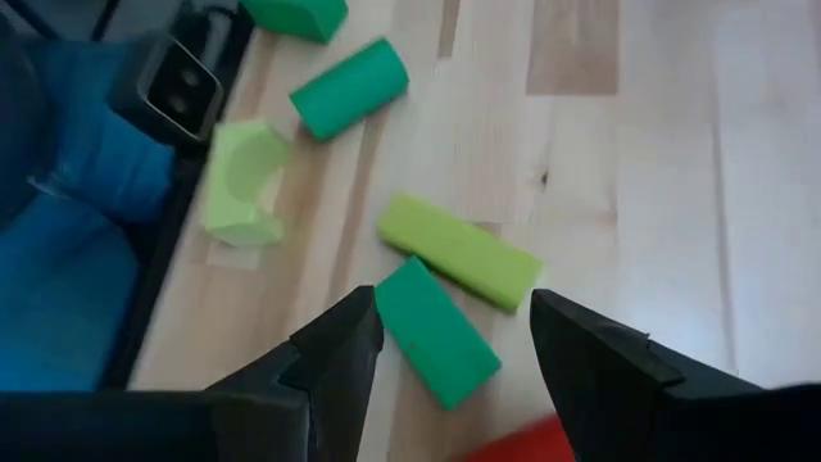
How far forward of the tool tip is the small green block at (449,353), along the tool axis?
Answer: 0.046 meters more.
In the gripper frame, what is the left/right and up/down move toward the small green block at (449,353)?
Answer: It's 0.003 meters right and 0.050 meters down in the gripper's frame.
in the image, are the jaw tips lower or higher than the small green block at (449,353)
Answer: The jaw tips are higher in the image.
